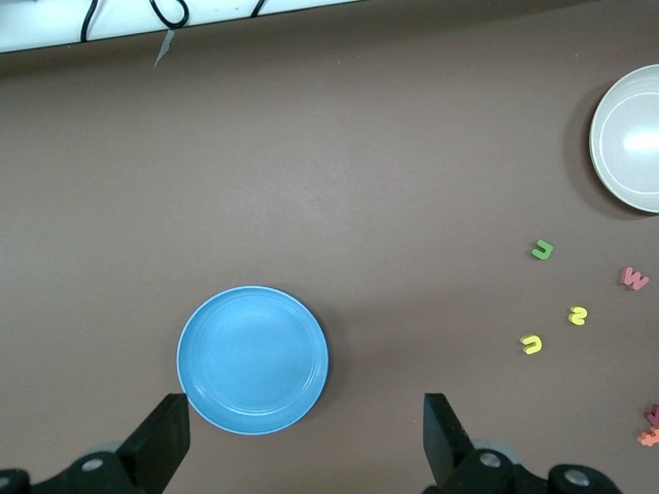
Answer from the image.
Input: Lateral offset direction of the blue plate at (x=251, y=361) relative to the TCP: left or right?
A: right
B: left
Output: B
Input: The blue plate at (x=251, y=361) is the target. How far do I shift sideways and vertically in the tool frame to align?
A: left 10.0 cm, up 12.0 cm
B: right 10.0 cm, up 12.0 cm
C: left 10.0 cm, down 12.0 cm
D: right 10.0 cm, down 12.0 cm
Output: C
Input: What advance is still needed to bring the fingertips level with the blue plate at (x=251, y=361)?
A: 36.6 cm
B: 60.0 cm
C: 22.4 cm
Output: A
